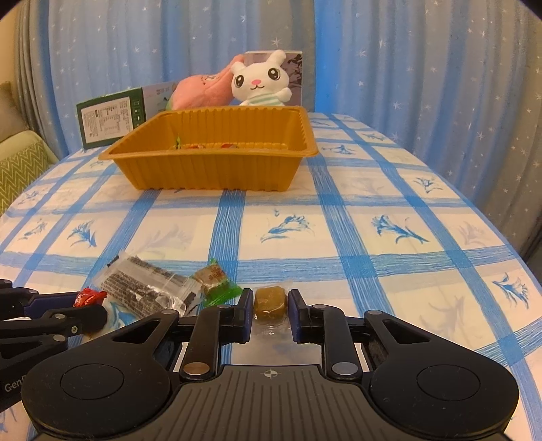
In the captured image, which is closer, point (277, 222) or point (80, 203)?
point (277, 222)

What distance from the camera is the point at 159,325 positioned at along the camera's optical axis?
0.251ft

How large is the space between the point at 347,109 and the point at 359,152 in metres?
0.419

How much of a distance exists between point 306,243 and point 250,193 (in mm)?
109

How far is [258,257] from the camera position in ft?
0.732

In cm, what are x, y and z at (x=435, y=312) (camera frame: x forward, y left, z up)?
(16.6, -13.3, -6.3)

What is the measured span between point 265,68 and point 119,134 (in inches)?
14.77

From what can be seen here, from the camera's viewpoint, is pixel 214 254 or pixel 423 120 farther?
pixel 423 120

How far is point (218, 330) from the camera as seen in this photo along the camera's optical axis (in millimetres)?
76

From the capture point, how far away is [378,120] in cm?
71.7

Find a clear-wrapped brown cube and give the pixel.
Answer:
(269, 303)

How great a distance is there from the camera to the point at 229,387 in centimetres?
5.0

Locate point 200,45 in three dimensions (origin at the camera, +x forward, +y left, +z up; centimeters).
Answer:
(67.0, 24.1, 64.8)

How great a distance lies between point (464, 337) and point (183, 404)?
0.670ft

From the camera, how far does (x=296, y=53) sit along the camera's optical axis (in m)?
0.474

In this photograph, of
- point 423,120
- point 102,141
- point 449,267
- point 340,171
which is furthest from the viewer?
point 423,120

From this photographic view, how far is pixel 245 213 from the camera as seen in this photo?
0.277 m

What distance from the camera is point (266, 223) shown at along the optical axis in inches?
10.36
